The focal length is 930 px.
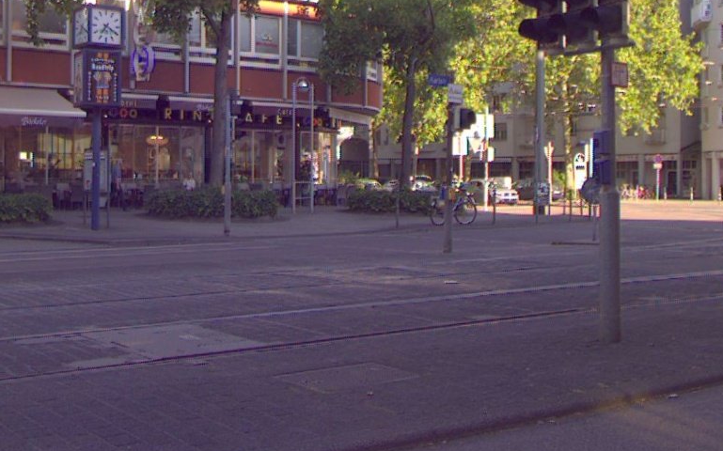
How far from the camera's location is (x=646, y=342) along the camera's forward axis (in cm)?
773

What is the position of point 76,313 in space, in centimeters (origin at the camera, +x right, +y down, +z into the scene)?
(-259, 78, 817)

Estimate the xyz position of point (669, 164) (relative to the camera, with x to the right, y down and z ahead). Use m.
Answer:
(23.93, -4.84, 78.94)

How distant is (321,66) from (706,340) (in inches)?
1032

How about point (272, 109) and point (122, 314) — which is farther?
point (272, 109)

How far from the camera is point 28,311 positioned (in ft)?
26.9

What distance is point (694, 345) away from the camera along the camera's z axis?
25.3 ft

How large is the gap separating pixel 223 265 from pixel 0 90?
17.2 m

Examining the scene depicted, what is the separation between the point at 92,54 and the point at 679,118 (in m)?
65.4

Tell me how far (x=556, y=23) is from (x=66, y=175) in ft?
89.0

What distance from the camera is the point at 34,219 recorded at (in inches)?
900

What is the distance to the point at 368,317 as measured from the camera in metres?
8.61

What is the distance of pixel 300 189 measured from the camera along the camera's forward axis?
32.8 metres

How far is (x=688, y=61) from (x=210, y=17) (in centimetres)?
4640

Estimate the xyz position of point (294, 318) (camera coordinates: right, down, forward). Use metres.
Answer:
(-0.63, 0.81, 8.42)

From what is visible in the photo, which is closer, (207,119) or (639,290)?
(639,290)

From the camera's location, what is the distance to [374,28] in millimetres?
32774

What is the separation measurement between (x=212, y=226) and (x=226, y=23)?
13.2m

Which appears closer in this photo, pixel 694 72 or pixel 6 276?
pixel 6 276

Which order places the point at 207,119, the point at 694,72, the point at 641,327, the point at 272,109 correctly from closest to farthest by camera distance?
the point at 641,327, the point at 207,119, the point at 272,109, the point at 694,72

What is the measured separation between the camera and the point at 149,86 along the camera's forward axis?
31.9 m

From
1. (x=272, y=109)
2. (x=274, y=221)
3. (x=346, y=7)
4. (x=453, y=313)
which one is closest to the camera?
(x=453, y=313)

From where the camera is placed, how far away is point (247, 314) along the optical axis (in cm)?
846
